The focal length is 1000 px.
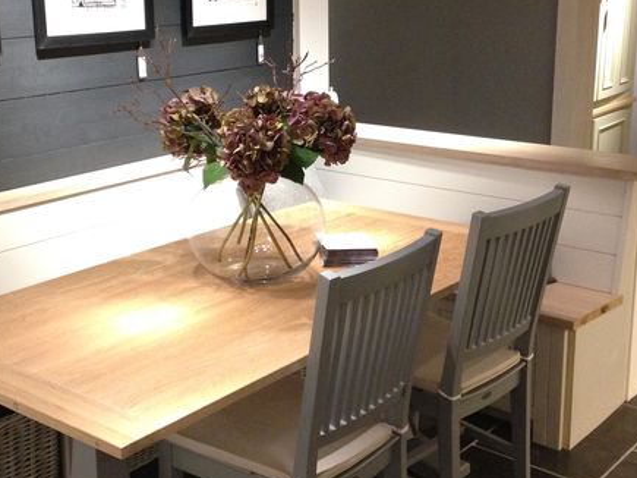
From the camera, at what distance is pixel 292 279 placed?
2496 mm

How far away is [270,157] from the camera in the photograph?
7.42 feet

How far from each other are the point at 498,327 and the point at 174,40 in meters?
1.60

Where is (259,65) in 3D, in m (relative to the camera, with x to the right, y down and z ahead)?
(-0.23, -0.67, 3.82)

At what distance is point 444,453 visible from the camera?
253 cm

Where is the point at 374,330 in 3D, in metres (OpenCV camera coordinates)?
(0.11, 0.19, 2.04)

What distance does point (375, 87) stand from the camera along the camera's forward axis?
5.71 metres

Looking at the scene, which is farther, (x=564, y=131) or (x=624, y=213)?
(x=564, y=131)

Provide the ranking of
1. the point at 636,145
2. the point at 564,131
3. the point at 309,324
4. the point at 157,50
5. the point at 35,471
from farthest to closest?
1. the point at 636,145
2. the point at 564,131
3. the point at 157,50
4. the point at 35,471
5. the point at 309,324

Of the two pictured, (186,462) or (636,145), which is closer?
(186,462)

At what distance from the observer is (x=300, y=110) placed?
234cm

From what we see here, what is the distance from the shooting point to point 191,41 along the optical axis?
3.50 metres

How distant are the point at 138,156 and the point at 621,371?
5.78 feet

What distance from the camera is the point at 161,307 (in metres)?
2.32

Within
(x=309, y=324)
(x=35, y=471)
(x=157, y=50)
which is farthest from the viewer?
(x=157, y=50)

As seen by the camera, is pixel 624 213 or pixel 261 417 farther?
pixel 624 213

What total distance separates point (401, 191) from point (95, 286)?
150 centimetres

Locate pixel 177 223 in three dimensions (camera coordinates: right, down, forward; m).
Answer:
(-0.49, -0.05, 3.44)

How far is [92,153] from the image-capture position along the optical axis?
323 cm

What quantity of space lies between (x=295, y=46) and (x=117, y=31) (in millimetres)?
926

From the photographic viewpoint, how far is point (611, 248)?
317cm

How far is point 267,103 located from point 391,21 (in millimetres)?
3427

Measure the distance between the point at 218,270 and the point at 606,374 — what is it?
142 centimetres
